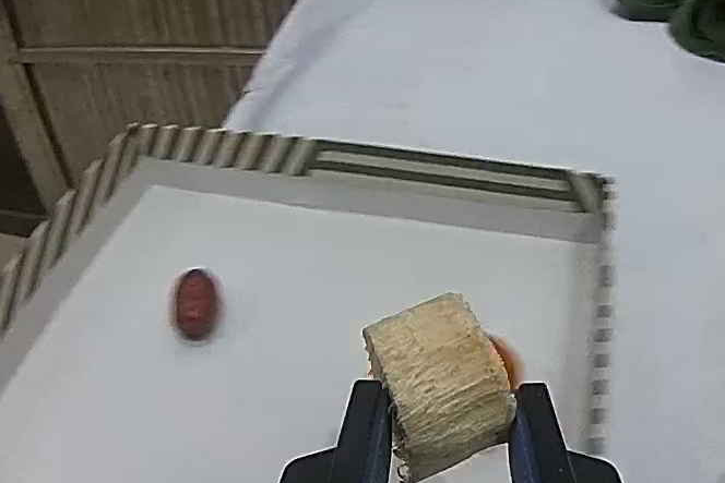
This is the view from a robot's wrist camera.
In a mirror-image copy of this picture, where would the pale cut chunk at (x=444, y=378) be relative to the red date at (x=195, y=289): right or left?
Left
Would the lens need a longer focus distance for the red date than for the pale cut chunk?
Yes
Suppose one were moved onto the camera's line of sight to the other, both keeping their distances. Which of the red date or the pale cut chunk would be blocked?
The red date
Which piece, left or right, would the pale cut chunk land in if the picture were sliced top to bottom at a point between the pale cut chunk and the red date?
Right
